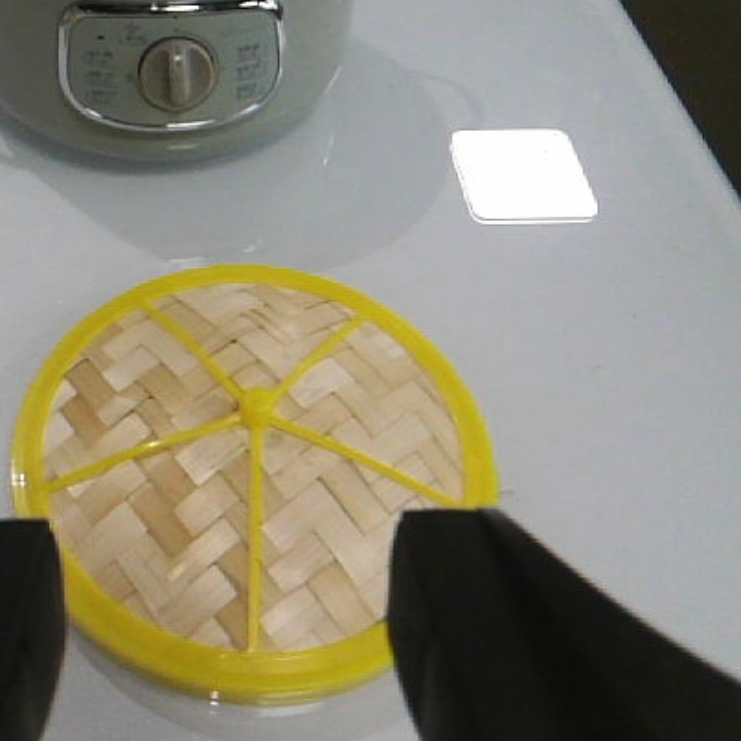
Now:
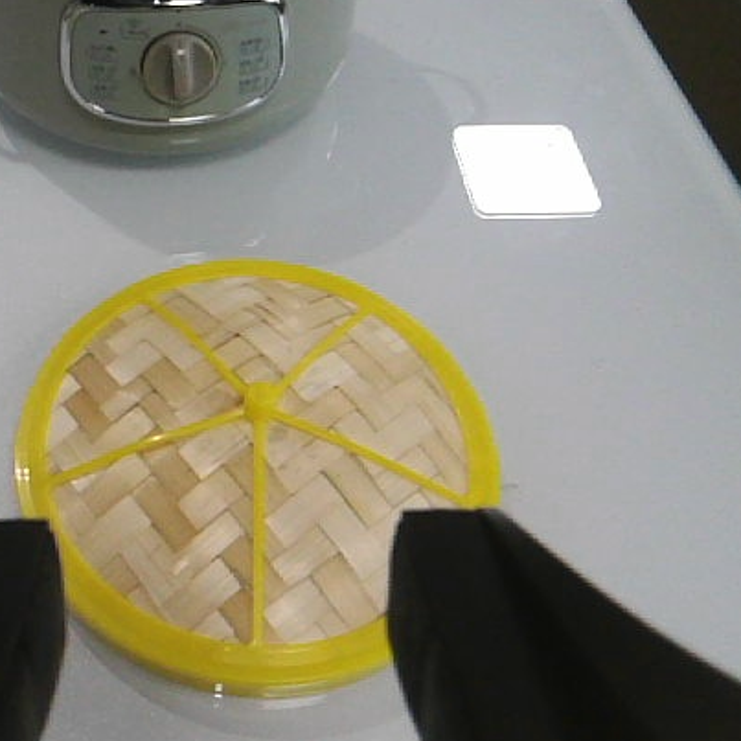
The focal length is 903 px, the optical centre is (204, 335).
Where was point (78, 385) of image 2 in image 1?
[74, 390]
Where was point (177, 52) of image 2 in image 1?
[174, 58]
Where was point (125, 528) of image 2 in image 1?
[121, 535]
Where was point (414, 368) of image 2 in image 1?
[411, 374]
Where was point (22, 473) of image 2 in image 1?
[19, 479]
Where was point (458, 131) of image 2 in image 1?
[456, 136]
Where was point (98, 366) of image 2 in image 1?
[94, 372]
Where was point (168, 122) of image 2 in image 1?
[165, 127]
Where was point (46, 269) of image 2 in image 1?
[43, 274]
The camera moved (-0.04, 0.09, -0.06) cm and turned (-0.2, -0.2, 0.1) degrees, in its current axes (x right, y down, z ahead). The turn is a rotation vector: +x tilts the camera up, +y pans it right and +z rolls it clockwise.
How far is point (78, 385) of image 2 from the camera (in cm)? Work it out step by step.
In image 1: (74, 390)
Lens distortion: small
Corrected for the turn = (74, 390) rotated by (0.2, 0.2, -0.1) degrees = (77, 387)
Parallax in y = 387 - 385 = 2 px, too small to triangulate
Estimated depth ≈ 42.8 cm
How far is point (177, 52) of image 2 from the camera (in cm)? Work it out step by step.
In image 1: (174, 58)
Lens distortion: small
Corrected for the turn = (174, 58) rotated by (0.2, 0.2, -0.1) degrees = (177, 55)
Parallax in y = 55 - 52 = 3 px, too small to triangulate
Estimated depth ≈ 46.7 cm
